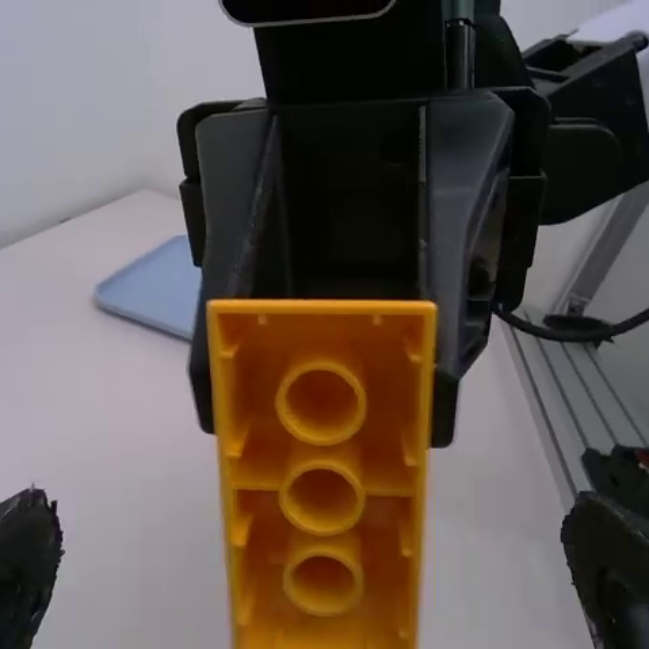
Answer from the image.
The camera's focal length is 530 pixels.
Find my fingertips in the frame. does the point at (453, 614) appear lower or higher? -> Lower
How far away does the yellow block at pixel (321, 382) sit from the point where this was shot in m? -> About 0.078 m
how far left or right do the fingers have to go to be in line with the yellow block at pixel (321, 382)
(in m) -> 0.002 m to the right
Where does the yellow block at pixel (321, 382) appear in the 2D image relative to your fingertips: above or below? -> Above
